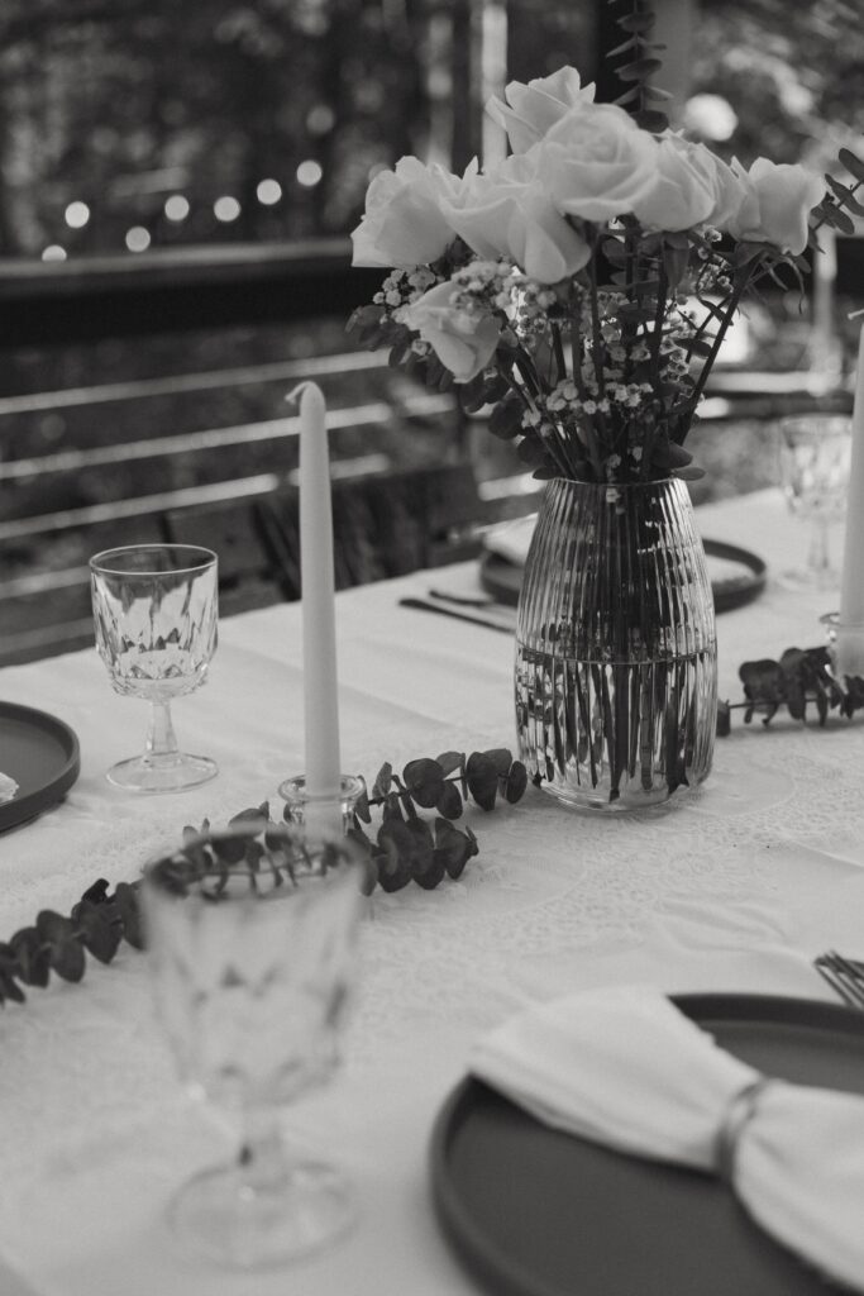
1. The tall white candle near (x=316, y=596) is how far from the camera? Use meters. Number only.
1.265
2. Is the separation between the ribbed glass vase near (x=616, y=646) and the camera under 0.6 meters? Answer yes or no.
no
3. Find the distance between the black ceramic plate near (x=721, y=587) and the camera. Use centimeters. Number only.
180.2
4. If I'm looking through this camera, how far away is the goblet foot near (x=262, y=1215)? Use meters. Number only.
0.958
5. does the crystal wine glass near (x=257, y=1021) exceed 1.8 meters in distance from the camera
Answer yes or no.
no
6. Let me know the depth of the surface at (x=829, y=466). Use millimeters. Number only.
1837
